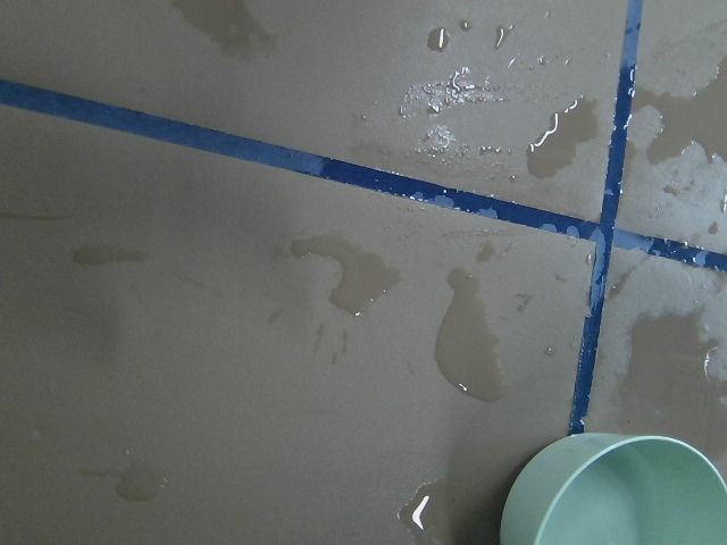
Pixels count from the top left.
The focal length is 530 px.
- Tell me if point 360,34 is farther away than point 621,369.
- no
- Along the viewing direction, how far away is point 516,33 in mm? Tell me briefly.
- Point 516,33 lies at roughly 273mm from the camera.
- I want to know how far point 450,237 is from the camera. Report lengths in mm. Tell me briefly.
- Along the camera's viewing axis, point 450,237 is 264mm out.
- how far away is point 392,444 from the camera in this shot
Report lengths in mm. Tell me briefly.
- Looking through the camera, point 392,444 is about 256mm away.
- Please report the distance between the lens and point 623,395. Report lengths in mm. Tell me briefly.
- The camera sees point 623,395 at a depth of 293mm.
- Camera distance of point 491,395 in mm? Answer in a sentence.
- The distance from the camera to point 491,395 comes out to 271mm.
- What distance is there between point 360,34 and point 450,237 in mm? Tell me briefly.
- distance from point 360,34 to point 450,237 is roughly 106mm
